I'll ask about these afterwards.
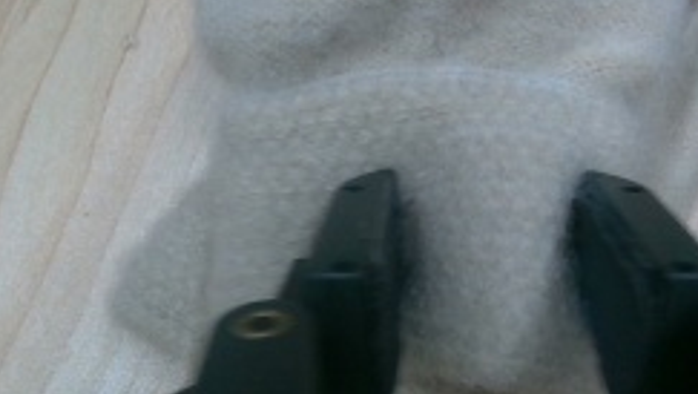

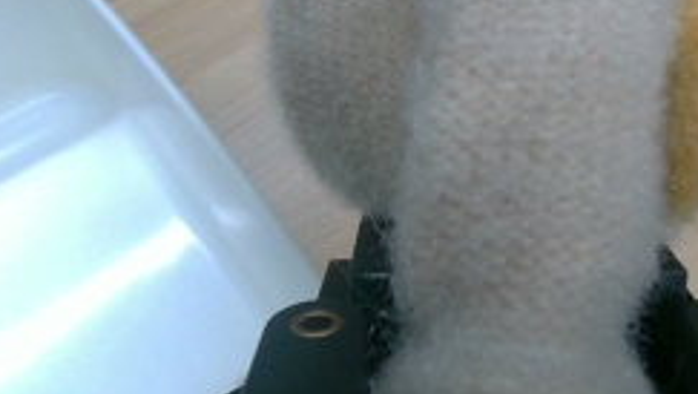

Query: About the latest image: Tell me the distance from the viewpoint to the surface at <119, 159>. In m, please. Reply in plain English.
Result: Roughly 0.282 metres.
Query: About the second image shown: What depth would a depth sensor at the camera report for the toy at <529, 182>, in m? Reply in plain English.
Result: Approximately 0.070 metres.
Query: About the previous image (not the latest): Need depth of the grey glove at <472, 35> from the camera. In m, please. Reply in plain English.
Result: 0.119 metres.
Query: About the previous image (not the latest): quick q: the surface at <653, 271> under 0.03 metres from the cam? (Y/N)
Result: N
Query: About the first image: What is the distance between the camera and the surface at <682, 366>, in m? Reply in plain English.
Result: 0.070 metres from the camera.
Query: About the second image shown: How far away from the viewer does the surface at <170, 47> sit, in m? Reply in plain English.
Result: It's about 0.307 metres away.
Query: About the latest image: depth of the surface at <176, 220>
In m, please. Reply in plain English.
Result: Somewhere near 0.273 metres.
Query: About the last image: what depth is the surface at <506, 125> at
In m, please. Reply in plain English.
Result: Looks like 0.071 metres.
